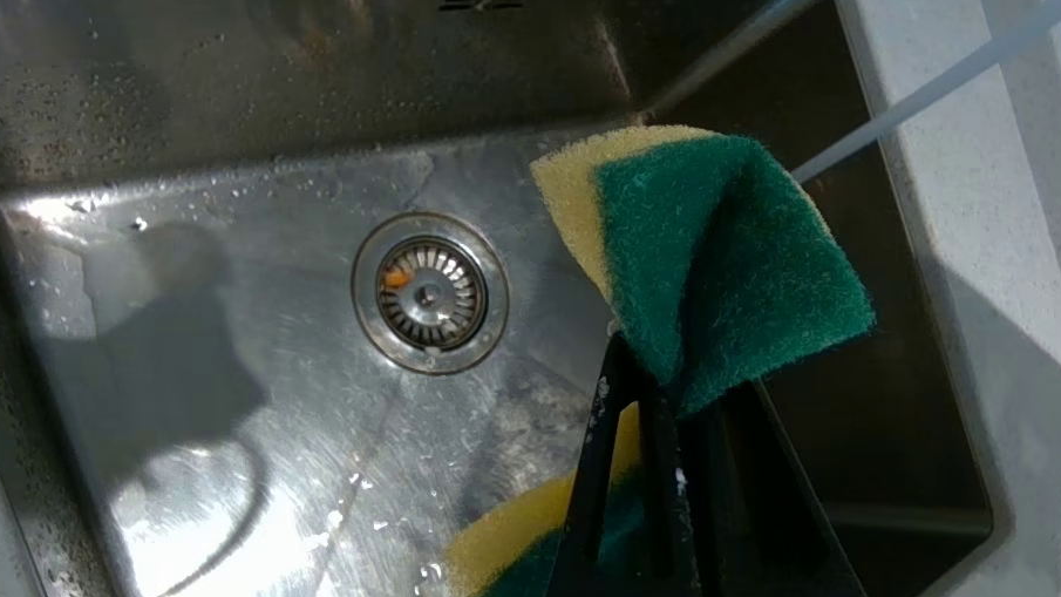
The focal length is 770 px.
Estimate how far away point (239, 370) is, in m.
0.47
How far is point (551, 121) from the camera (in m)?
0.59
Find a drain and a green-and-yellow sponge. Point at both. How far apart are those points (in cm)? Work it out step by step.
Drain: at (430, 280), depth ≈ 55.4 cm
Green-and-yellow sponge: at (706, 251), depth ≈ 11.4 cm
Offset in the image plane ≈ 15.2 cm
Depth offset = 55.4 - 11.4 = 44.0 cm
Distance = √(offset in the image plane² + depth offset²) = √(15.2² + 44.0²) = 46.6 cm
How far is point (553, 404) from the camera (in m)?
0.59
